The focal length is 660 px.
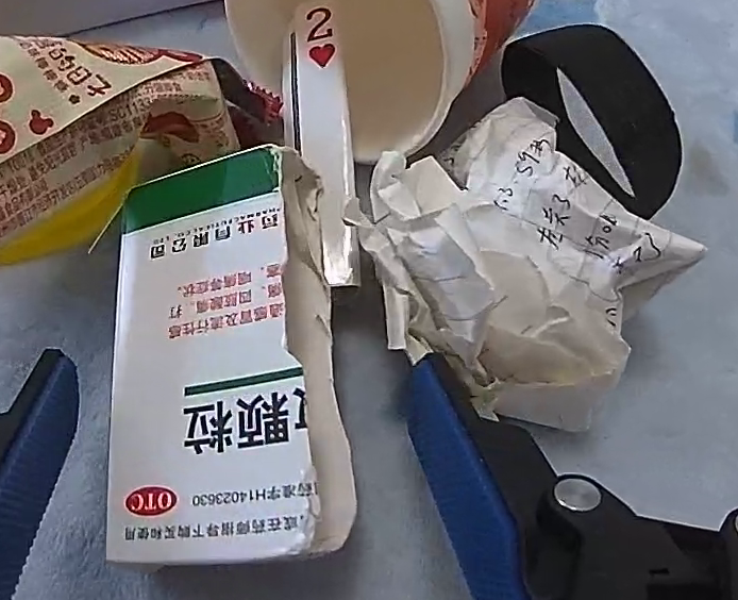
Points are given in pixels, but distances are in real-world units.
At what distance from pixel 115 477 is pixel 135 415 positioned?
0.46 inches

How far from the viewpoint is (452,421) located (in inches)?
4.02

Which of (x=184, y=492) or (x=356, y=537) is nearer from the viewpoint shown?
(x=184, y=492)

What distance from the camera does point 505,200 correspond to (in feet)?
0.44

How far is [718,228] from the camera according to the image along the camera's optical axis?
186 millimetres

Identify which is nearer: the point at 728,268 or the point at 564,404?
the point at 564,404

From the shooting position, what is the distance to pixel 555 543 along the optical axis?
0.261 feet

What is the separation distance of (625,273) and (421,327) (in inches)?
1.77

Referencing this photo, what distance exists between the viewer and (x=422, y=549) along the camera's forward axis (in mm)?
136

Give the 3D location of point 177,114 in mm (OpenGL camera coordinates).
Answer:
(-39, 38, -127)

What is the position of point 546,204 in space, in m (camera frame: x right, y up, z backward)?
(0.037, 0.018, -0.131)

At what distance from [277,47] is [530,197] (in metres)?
0.09

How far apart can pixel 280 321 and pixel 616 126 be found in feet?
0.30

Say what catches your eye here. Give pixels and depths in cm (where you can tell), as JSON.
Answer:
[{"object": "crumpled paper", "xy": [520, 273], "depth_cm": 12.6}, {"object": "medicine box", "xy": [233, 359], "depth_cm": 10.9}, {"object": "black band", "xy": [594, 103]}, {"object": "playing card", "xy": [315, 114], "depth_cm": 16.0}, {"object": "tipped paper cup", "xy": [414, 7], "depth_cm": 13.2}]

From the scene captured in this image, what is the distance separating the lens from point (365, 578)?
13.2 centimetres

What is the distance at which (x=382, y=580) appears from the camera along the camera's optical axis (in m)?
0.13

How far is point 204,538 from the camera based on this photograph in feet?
0.32

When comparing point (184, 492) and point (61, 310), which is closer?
point (184, 492)
